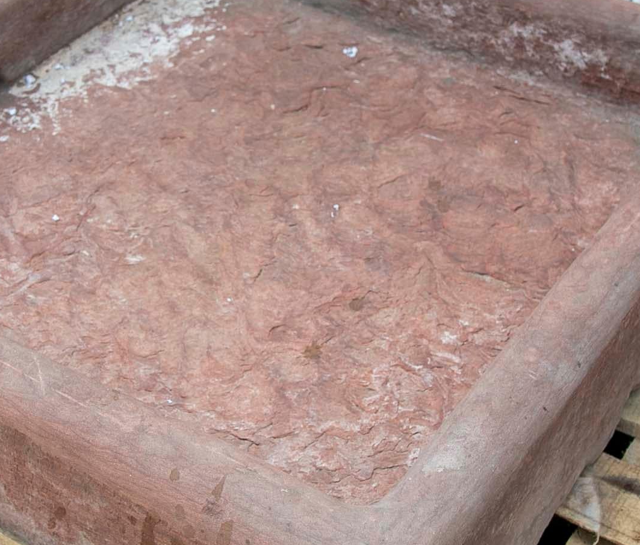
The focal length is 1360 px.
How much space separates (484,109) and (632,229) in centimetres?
68

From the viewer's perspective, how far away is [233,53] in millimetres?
2830

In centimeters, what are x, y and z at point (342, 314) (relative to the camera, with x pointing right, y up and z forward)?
(4, -7, 225)

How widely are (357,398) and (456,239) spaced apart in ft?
1.43

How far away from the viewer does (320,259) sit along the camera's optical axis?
2.36 meters

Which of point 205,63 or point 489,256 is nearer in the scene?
point 489,256

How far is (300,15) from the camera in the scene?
2.93 meters

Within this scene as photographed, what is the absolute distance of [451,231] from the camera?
7.96ft

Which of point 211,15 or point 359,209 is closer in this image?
point 359,209

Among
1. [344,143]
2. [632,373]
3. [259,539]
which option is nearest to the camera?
[259,539]

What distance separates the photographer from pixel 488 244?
2.40m

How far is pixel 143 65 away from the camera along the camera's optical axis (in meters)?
2.79

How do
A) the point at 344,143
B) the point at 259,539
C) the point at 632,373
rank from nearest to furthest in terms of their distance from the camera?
the point at 259,539 → the point at 632,373 → the point at 344,143

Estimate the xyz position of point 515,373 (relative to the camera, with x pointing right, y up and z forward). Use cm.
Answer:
(26, -13, 183)

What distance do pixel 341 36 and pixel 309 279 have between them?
754 millimetres

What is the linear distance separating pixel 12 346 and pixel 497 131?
1.17 metres

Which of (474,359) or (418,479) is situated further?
(474,359)

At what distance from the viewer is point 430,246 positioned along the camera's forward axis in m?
2.39

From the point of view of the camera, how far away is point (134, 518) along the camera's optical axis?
1.76 metres

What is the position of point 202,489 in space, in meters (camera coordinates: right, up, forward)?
(-0.15, -0.27, 1.68)

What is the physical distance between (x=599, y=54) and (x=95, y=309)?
1.11 meters

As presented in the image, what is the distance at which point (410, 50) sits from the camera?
2.84 metres

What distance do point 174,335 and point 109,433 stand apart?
47 centimetres
